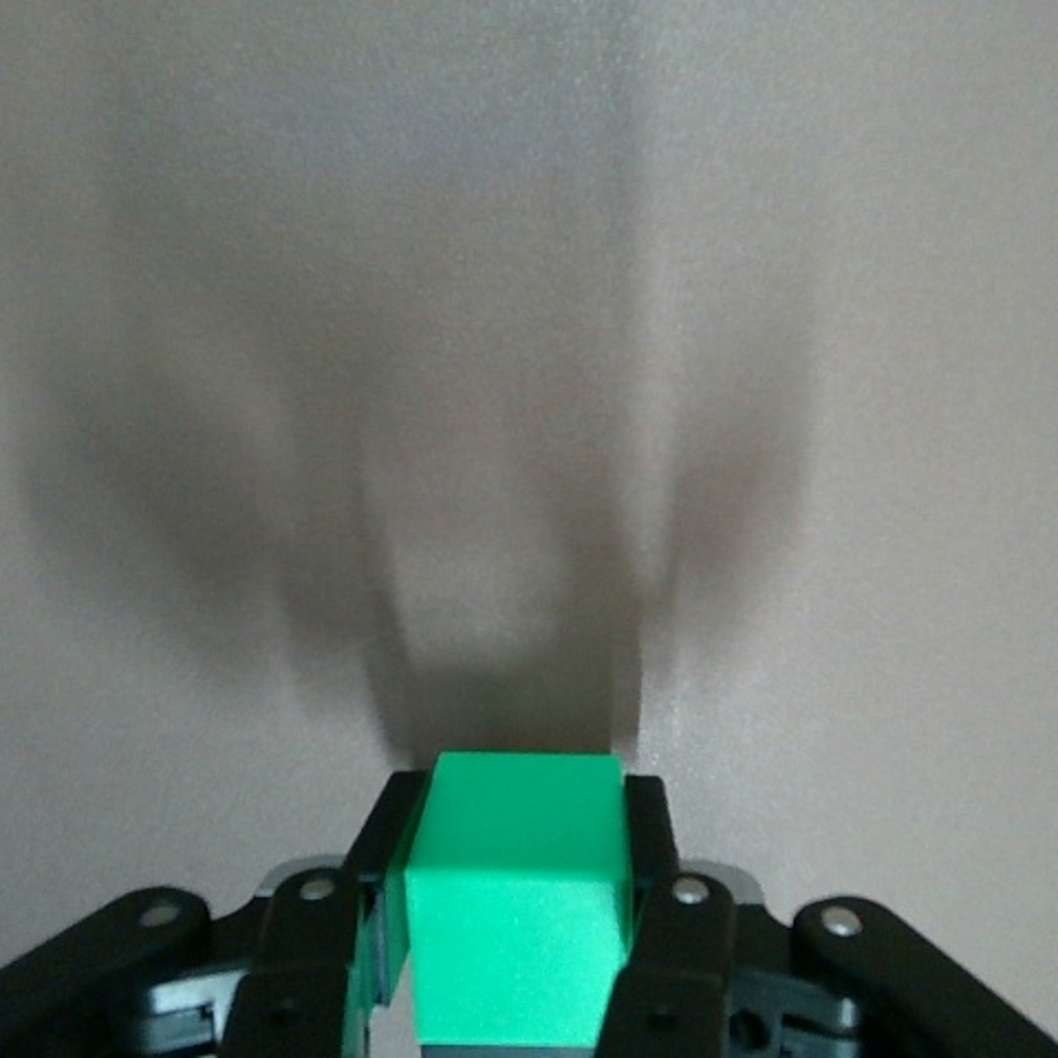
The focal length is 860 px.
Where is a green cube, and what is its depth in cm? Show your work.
Position in the image: (521, 858)
Opposite edges: (408, 900), (629, 900)
Apparent size = 629 - 408 = 221 px
Physical size ≈ 3.2 cm
Depth = focal length * physical size / apparent size = 860 * 3.2 / 221 = 12.5 cm
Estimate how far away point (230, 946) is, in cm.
11.2
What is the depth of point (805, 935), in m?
0.11
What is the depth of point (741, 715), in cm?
16.7
